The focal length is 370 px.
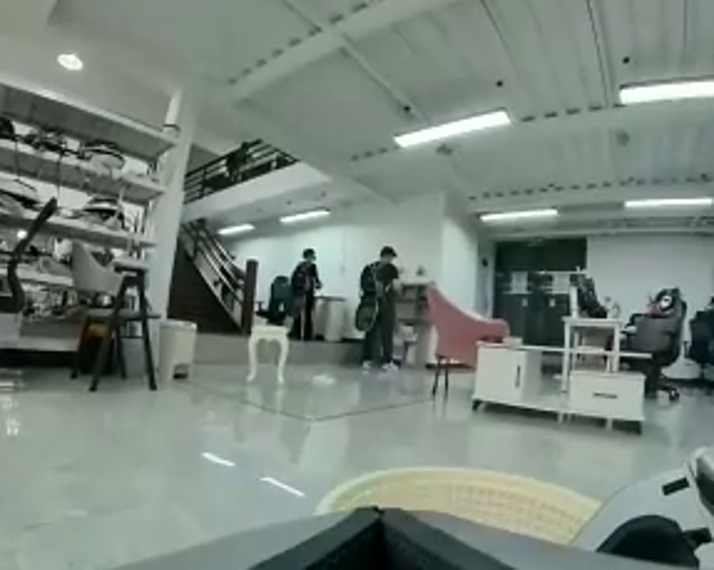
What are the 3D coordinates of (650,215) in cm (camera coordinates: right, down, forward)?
(439.7, -114.3, 475.5)

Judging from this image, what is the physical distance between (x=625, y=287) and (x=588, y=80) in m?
3.431

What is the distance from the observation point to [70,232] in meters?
2.398

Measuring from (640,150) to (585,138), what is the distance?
0.789 m

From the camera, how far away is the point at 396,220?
5774 millimetres

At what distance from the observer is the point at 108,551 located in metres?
0.484

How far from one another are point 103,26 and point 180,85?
0.941 metres

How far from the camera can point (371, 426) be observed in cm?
161.4

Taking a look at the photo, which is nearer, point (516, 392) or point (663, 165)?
point (516, 392)

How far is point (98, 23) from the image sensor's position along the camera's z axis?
267.1 centimetres

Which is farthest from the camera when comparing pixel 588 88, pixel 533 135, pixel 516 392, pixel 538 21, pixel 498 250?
pixel 498 250

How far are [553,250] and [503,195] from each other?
114.9cm

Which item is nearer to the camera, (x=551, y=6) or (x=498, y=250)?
(x=551, y=6)

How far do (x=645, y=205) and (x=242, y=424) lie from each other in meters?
6.054

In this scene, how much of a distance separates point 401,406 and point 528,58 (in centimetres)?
310.7

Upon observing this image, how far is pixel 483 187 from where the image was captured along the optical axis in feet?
18.449

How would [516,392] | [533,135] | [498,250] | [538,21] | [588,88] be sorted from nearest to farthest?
[516,392]
[538,21]
[588,88]
[533,135]
[498,250]

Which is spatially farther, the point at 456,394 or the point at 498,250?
the point at 498,250

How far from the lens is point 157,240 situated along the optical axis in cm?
305.6

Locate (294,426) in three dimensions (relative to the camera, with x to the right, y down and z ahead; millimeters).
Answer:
(-272, 607, 1526)

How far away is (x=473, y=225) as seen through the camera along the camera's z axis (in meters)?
5.709

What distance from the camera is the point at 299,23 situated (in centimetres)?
287.0

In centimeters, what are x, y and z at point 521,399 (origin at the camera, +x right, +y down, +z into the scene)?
(95.3, 65.4, 198.7)
